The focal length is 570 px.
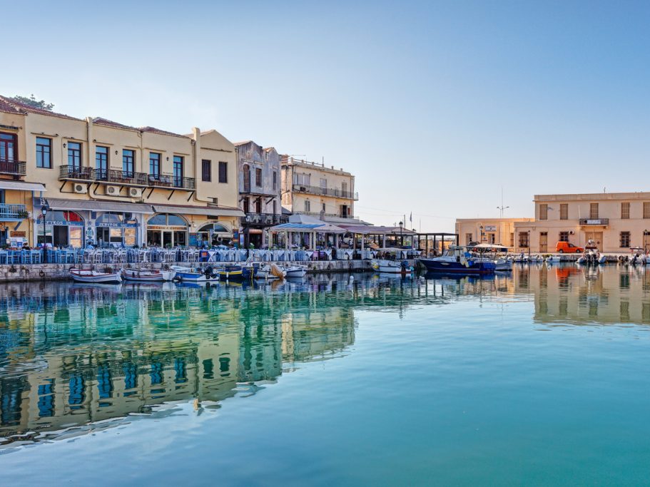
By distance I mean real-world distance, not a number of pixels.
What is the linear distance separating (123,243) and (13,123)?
31.4 ft

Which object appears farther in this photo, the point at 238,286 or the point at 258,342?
the point at 238,286

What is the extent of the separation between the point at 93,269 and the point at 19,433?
25.3 metres

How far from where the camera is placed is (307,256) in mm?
43188

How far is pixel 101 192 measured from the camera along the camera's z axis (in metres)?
37.4

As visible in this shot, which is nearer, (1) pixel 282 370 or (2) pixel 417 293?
(1) pixel 282 370

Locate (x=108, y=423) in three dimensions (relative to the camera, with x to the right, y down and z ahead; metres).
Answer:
(-3.27, 2.71, 8.63)

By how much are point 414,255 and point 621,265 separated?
2676cm

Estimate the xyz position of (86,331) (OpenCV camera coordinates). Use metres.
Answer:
(-6.80, 2.50, 16.30)

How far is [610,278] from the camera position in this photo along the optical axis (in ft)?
141

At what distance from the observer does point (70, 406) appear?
30.9ft

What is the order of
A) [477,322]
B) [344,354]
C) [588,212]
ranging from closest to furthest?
[344,354] < [477,322] < [588,212]

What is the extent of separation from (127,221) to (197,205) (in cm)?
587

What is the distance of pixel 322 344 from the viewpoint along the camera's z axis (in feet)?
48.6

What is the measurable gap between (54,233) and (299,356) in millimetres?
27021

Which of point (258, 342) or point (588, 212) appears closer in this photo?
point (258, 342)

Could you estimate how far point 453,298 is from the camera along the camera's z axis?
1108 inches

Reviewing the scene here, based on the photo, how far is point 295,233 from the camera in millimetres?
52033

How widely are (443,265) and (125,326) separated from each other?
118ft

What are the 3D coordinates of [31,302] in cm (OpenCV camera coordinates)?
(-1140, 230, 2221)

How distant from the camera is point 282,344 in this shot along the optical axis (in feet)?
49.0

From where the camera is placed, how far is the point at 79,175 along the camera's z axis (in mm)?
35947

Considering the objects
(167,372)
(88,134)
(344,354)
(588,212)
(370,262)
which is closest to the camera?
(167,372)
